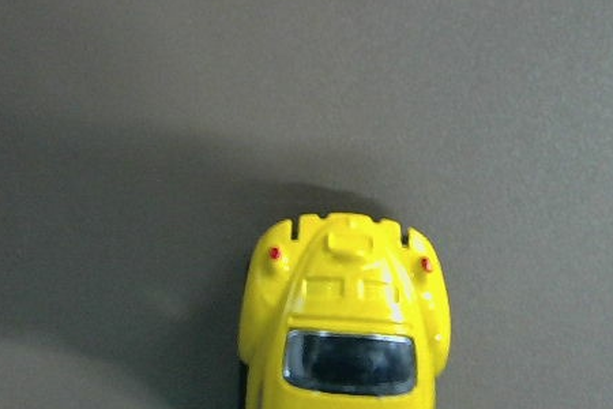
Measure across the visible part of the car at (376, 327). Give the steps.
True span ~ 4.5 cm
Endpoints: (240, 327), (450, 327)
Span in pixels = 450 - 240 = 210 px
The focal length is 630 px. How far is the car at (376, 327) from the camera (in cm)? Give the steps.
Depth = focal length * true span / span in pixels = 630 * 4.5 / 210 = 13.5 cm
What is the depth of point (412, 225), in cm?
15.3
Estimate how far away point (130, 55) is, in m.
0.147
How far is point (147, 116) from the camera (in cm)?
15.0
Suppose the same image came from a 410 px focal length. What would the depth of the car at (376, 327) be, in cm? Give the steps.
Depth = focal length * true span / span in pixels = 410 * 4.5 / 210 = 8.8 cm
